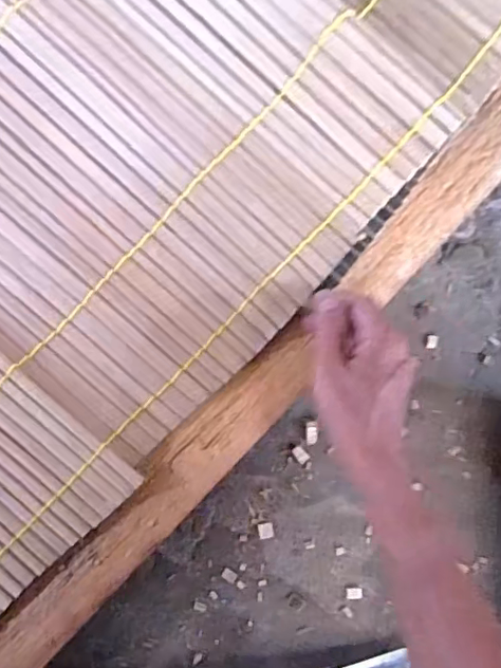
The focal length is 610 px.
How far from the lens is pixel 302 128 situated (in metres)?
0.506

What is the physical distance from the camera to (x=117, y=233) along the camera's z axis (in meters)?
0.490

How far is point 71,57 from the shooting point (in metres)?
0.498

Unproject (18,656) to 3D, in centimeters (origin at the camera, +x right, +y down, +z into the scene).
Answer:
(-17.9, 24.8, 42.1)

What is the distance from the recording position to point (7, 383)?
17.74 inches

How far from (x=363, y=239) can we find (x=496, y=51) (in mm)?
184

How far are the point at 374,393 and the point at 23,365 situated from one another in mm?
259

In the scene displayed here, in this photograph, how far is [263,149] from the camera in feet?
1.639

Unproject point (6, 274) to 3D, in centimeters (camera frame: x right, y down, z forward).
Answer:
(-19.1, -4.3, 47.1)

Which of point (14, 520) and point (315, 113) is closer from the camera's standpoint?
point (14, 520)

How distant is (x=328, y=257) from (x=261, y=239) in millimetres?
52

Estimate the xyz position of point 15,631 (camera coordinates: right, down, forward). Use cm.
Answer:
(-18.1, 22.8, 42.1)

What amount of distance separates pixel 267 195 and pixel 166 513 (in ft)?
0.846

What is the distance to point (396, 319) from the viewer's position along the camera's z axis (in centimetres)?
56.0

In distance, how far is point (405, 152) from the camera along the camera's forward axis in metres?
0.497

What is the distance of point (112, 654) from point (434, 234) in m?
0.436

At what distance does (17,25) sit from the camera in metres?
0.493

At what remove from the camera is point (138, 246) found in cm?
48.9

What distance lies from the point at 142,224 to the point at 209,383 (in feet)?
0.439
